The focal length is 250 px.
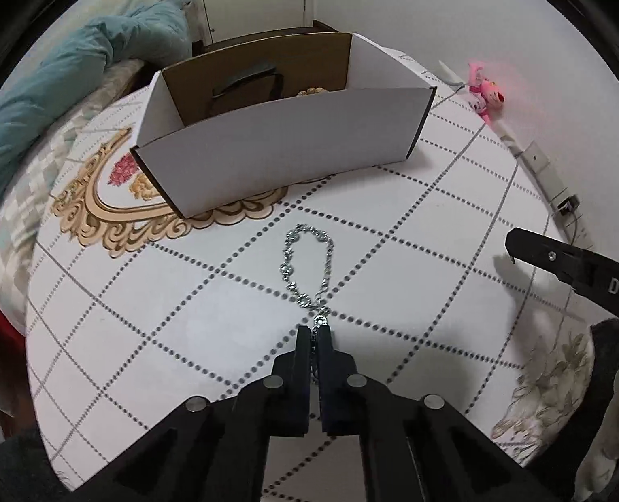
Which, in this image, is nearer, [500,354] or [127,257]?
[500,354]

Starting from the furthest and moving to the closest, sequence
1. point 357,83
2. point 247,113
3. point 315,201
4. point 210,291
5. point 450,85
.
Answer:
point 450,85, point 357,83, point 315,201, point 210,291, point 247,113

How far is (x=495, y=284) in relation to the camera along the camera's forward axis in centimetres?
14.0

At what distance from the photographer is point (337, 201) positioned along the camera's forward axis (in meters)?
0.165

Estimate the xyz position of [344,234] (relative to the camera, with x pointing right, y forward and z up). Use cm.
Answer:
(2.2, 15.5, 1.1)

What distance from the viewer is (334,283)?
0.141 metres

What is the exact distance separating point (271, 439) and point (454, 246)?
0.167 metres

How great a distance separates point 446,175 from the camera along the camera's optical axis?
179 mm

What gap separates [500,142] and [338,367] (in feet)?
0.989

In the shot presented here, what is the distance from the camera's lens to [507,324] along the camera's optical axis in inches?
5.04

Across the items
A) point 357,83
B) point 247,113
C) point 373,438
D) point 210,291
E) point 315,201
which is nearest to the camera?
point 373,438

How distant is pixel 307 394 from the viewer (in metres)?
0.075

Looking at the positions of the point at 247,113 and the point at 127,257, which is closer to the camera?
the point at 247,113

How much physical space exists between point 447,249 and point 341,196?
0.268 ft

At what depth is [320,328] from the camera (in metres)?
0.122

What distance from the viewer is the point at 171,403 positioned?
0.110 meters

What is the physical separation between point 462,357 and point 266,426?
0.407 feet

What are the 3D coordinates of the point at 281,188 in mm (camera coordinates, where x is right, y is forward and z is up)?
(-20, 169, 43)

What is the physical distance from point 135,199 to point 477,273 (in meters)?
0.270

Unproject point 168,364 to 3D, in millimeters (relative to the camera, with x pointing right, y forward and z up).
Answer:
(-85, 119, -66)

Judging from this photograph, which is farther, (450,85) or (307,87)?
(450,85)

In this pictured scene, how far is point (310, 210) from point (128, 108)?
1.093ft

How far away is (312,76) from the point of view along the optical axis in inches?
7.91
